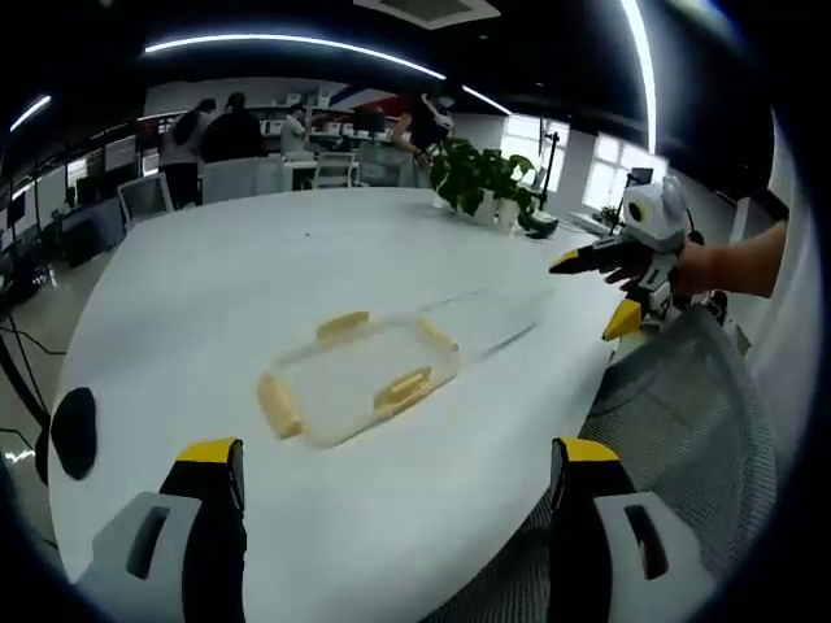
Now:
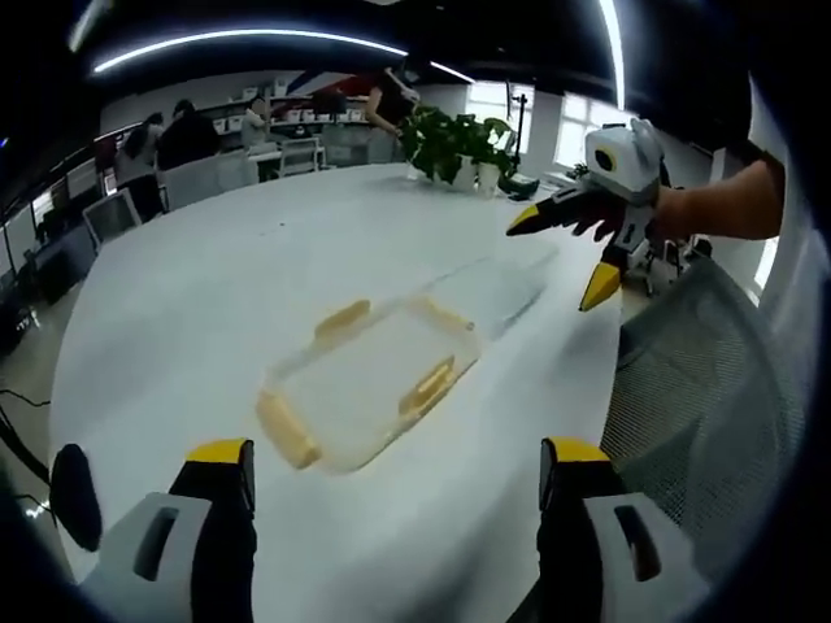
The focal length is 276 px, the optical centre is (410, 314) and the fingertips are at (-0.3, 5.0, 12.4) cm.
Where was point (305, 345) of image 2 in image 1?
[307, 343]
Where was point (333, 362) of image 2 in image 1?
[328, 360]
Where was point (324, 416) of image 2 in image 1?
[312, 400]
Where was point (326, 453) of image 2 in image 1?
[306, 430]
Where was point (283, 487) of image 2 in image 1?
[266, 451]
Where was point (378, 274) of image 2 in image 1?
[387, 291]
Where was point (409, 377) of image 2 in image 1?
[391, 380]
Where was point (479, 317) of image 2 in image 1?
[466, 341]
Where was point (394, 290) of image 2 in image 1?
[397, 306]
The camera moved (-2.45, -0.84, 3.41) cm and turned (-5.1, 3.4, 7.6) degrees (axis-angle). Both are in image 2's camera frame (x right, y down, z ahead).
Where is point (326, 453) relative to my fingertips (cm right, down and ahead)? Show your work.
Match in image 1: (306, 430)
Lens distortion: significant, but it mostly cancels in the depth
With the camera's turn undone = (306, 430) rotated by (5.1, -3.4, -7.6) degrees = (306, 418)
Shift in y = 418 - 453 = -35 px
Pixels from centre = 418 - 314 = 104 px
Depth = (focal length · move down - pixels from centre · move ahead) / shift = (276 · (-0.84) - 104 · 3.41) / (-35) = (-231.84 - 354.64) / (-35) = -586.48 / (-35) = 16.8 cm
Right of the camera ≈ -5.9 cm
Down from the camera ≈ 9.7 cm
Offset = (right, down, depth) - fingertips = (-5.9, 9.7, 16.8) - (-0.3, 5.0, 12.4) = (-5.6, 4.7, 4.4) cm
Would closing now pinch that exact spot? no
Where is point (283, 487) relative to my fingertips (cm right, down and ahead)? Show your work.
Match in image 1: (266, 451)
Lens distortion: too large to triangulate
Depth ≈ 13.7 cm
Right of the camera ≈ -8.1 cm
Down from the camera ≈ 11.1 cm
Offset = (right, down, depth) - fingertips = (-8.1, 11.1, 13.7) - (-0.3, 5.0, 12.4) = (-7.8, 6.1, 1.3) cm
Would closing now pinch that exact spot? no
